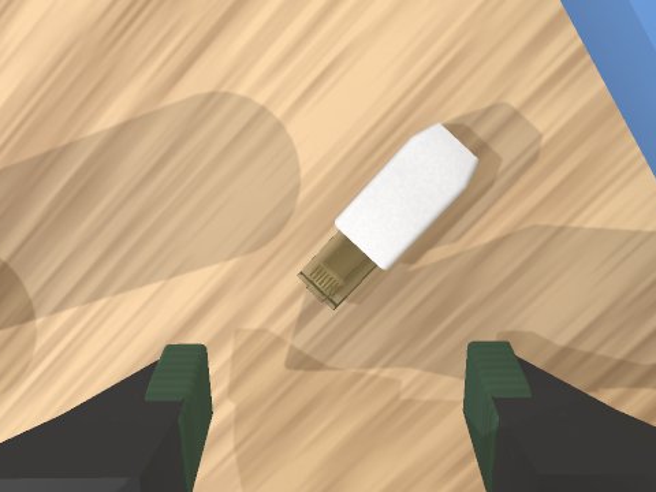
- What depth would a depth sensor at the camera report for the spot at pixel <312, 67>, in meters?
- 0.161 meters.
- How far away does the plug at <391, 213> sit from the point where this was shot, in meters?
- 0.149 meters.
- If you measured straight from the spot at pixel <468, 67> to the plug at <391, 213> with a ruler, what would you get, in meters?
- 0.038 meters.
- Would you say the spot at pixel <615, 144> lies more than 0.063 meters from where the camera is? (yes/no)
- Yes.
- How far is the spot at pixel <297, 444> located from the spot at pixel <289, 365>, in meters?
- 0.020 meters.
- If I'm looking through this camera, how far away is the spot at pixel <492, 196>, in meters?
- 0.159 meters.
